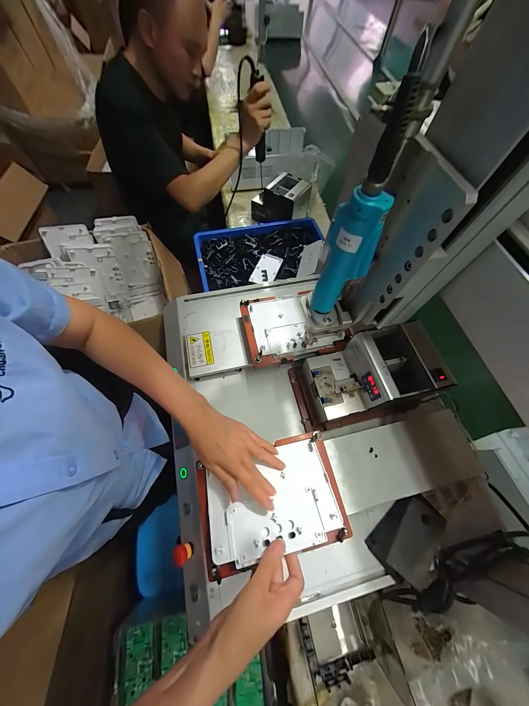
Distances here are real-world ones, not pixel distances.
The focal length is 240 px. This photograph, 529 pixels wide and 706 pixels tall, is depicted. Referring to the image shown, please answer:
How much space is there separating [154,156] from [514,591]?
4.128 feet

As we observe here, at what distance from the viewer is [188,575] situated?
0.394 metres

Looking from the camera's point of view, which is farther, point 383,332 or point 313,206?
point 313,206

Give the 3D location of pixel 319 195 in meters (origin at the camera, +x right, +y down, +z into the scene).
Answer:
(0.244, -0.705, 1.054)

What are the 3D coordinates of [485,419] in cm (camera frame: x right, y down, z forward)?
(75.1, 22.7, 80.0)

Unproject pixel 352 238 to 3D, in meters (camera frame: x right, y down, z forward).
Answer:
(0.086, -0.112, 0.230)

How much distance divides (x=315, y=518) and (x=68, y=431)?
0.333m

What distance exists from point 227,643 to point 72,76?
8.607 ft

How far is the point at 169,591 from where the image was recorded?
67.5 cm

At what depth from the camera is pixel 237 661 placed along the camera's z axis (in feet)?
0.765

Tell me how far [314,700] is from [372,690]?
104 mm

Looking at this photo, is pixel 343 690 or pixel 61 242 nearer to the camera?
pixel 343 690

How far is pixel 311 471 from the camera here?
15.10 inches

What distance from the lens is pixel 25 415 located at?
193 millimetres

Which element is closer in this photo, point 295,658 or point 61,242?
point 295,658

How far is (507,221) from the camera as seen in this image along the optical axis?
204 mm

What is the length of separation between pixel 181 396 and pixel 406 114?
0.378m

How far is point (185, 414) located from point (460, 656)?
50.8cm

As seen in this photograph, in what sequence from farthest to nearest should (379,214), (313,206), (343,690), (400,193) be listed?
(313,206)
(343,690)
(400,193)
(379,214)

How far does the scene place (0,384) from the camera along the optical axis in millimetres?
185

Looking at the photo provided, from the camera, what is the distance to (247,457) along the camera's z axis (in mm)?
350

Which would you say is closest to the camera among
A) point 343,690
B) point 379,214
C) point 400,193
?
point 379,214

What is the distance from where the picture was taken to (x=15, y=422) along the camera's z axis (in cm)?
18.7
